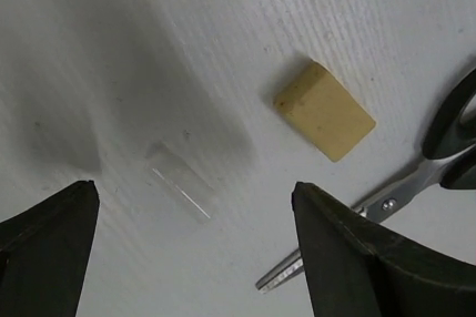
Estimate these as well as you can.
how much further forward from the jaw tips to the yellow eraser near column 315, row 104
About 2.1 cm
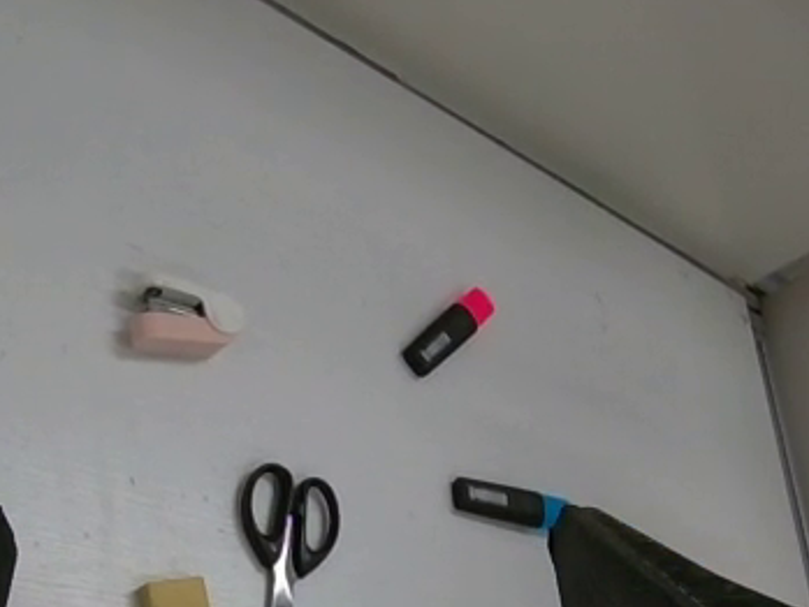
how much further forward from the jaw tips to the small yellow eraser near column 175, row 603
About 13.5 cm
